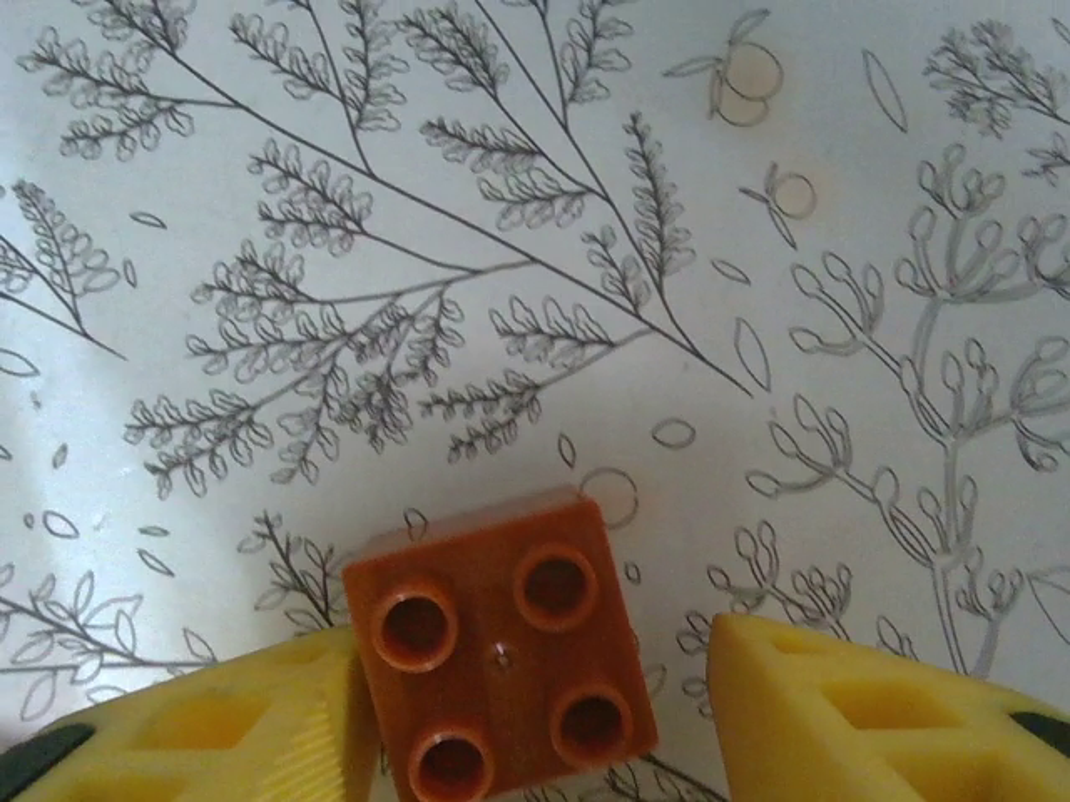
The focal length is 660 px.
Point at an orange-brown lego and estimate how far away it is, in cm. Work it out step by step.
Pixel: (499, 669)
Opposite edges: (370, 690), (627, 621)
Size in pixels = sqrt((627 - 370)^2 + (690 - 621)^2) = 266 px
Real size ≈ 3.1 cm
Depth = focal length * real size / size in pixels = 660 * 3.1 / 266 = 7.7 cm
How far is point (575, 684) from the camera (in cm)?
7.5
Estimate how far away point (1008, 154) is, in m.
0.104
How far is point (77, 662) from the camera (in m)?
0.091
